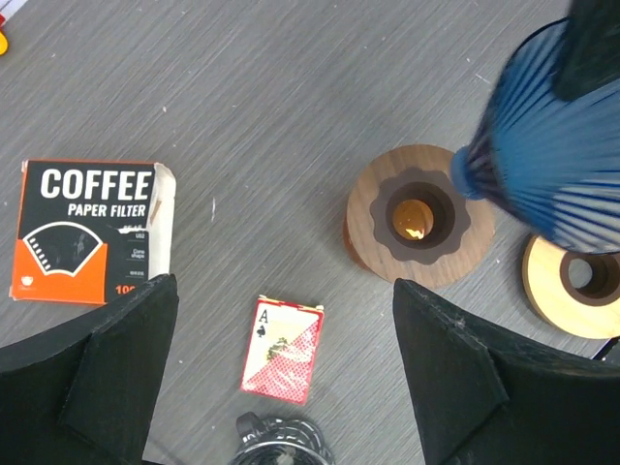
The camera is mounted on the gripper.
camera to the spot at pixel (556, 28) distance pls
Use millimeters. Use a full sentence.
Seen from the camera, the spot at pixel (556, 28) lies at a depth of 172 millimeters.
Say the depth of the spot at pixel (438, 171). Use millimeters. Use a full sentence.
The distance between the lens and the spot at pixel (438, 171) is 291 millimeters.
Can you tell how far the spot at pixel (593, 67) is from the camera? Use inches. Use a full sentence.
From the viewpoint of this photo, the spot at pixel (593, 67) is 6.9 inches away.
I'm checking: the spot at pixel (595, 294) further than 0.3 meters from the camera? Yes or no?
Yes.
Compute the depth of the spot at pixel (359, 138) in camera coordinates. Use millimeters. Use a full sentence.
Relative to the camera, the spot at pixel (359, 138) sits at a depth of 441 millimeters.
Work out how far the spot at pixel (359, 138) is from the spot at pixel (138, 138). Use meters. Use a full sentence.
distance from the spot at pixel (359, 138) to the spot at pixel (138, 138) is roughly 0.238 meters
